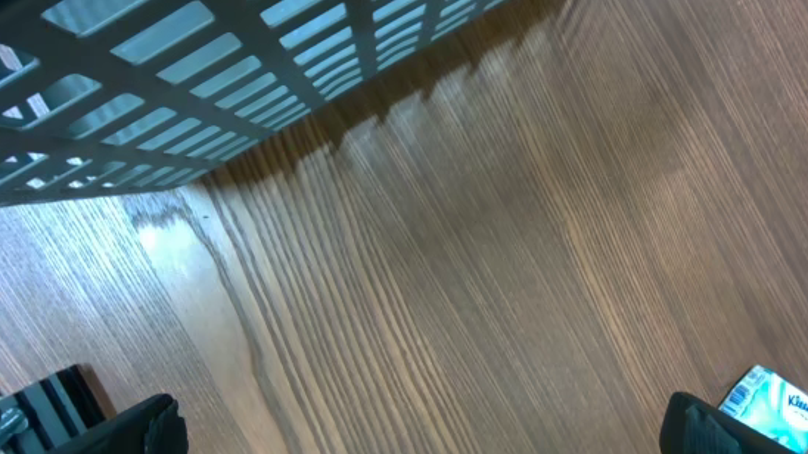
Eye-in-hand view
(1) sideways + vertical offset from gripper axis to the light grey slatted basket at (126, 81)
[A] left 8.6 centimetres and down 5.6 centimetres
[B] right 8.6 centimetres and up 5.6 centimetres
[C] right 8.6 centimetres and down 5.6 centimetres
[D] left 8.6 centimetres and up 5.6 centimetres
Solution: D
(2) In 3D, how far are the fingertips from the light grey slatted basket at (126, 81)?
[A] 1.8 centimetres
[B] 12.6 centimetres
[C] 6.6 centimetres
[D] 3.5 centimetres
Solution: B
